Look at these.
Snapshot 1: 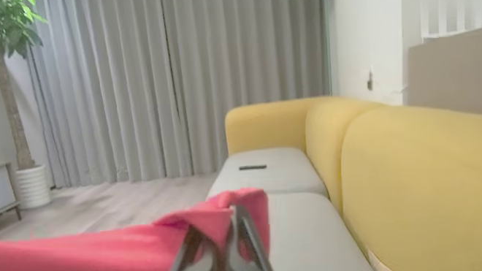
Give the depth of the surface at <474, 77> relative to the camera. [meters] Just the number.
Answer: 1.10
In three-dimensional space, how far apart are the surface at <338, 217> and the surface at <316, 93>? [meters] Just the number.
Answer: 2.52
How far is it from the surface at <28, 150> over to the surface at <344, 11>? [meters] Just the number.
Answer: 2.88
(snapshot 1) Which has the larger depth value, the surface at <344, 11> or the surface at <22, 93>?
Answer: surface at <22, 93>
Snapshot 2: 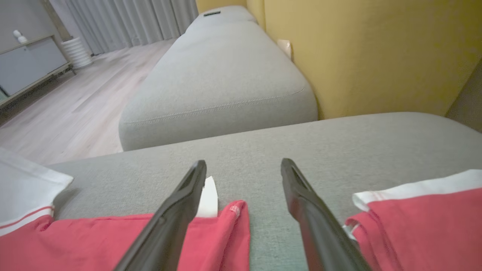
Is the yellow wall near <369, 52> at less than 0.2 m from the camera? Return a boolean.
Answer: false
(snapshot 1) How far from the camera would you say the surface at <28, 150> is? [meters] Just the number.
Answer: 3.19
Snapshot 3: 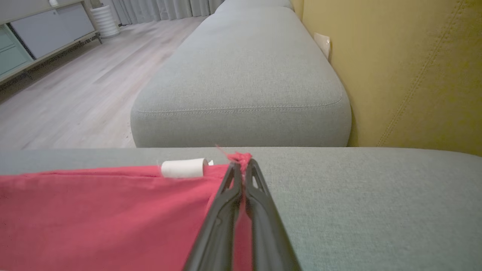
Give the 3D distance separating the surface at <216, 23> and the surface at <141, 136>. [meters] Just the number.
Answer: 0.69
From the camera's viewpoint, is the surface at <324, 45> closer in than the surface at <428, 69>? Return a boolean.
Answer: false
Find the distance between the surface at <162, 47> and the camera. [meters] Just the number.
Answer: 1.95
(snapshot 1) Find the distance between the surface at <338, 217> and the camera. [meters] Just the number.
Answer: 1.23
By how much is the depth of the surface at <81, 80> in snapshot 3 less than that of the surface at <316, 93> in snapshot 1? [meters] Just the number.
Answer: 2.09
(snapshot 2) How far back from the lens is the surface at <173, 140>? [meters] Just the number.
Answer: 0.48
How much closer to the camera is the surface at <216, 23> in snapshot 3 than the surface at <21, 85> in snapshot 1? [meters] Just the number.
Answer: 2.72
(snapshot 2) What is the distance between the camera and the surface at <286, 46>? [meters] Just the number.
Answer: 0.71
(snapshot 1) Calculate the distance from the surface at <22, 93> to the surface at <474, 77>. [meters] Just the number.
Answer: 3.80
